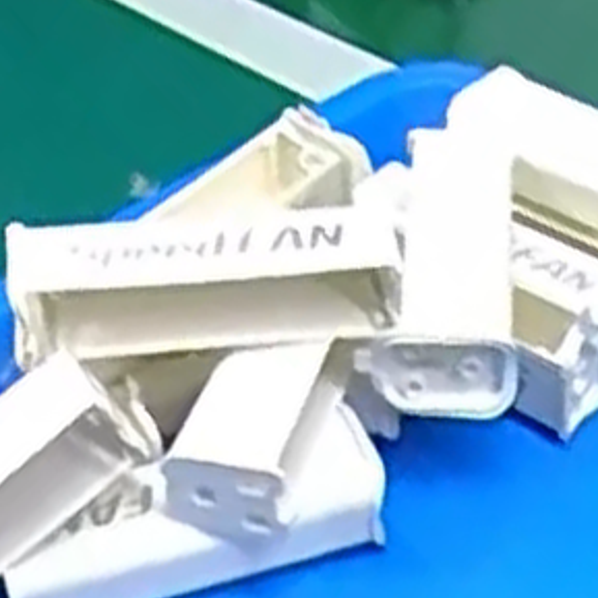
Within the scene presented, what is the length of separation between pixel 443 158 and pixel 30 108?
13.39 inches

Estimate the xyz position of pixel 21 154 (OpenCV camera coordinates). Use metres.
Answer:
(-0.140, -0.073, 0.789)

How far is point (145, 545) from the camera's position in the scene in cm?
41.3

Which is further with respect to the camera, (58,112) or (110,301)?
(58,112)

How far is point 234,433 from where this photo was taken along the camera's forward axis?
1.367 ft

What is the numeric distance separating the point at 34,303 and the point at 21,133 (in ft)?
1.306

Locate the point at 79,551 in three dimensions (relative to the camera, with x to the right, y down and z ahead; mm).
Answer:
(-57, 65, 411)

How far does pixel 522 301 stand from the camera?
0.457 m

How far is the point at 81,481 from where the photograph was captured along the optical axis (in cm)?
39.7

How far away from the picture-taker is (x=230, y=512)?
398 millimetres

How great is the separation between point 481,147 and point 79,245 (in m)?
0.147

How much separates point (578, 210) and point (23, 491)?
0.213 m

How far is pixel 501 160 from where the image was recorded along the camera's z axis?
488 millimetres

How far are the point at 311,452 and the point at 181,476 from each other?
0.046 metres

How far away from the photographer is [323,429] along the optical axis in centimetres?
42.8

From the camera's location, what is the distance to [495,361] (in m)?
0.423

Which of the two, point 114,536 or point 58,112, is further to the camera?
point 58,112

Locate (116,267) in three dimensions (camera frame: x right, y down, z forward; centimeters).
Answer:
(-4.7, -0.8, 40.8)

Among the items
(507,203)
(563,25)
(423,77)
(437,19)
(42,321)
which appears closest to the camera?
(42,321)

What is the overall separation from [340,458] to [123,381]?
0.063 meters

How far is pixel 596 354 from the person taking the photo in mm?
454

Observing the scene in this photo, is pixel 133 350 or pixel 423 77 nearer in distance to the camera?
pixel 133 350

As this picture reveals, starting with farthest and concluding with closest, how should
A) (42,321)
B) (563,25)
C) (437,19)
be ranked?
(563,25) > (437,19) > (42,321)
